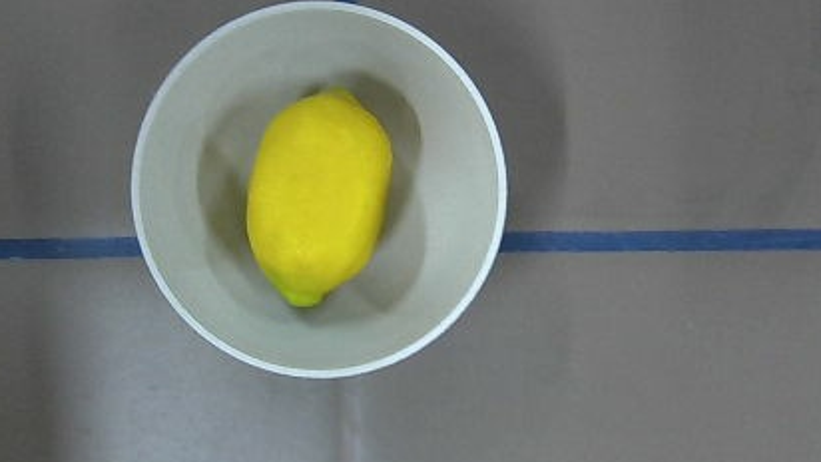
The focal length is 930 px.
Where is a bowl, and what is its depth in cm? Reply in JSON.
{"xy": [279, 52], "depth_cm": 39.2}
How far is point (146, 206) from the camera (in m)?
0.378
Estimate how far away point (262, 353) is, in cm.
38.6
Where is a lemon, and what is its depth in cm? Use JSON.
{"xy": [325, 156], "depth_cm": 38.3}
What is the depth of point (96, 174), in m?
0.444
